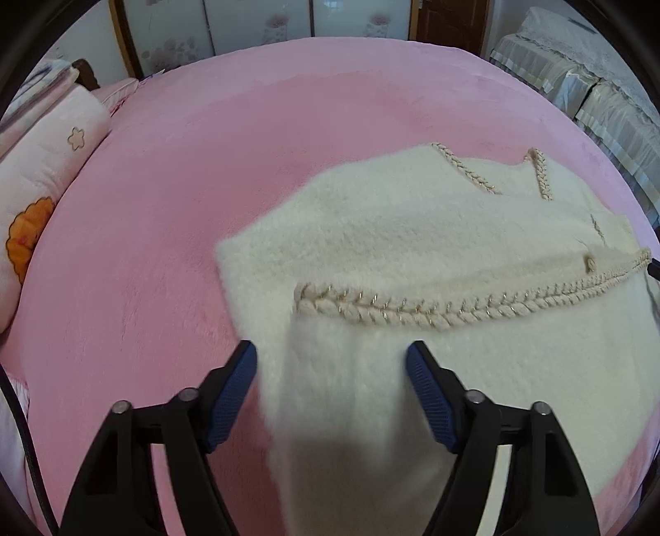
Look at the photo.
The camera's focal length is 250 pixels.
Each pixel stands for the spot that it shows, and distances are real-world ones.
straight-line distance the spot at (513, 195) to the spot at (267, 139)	11.4 in
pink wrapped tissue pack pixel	not visible
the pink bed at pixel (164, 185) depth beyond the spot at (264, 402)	4.5 in
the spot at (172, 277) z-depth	7.1 in
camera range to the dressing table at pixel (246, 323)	not in view
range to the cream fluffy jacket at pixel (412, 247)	6.6 in
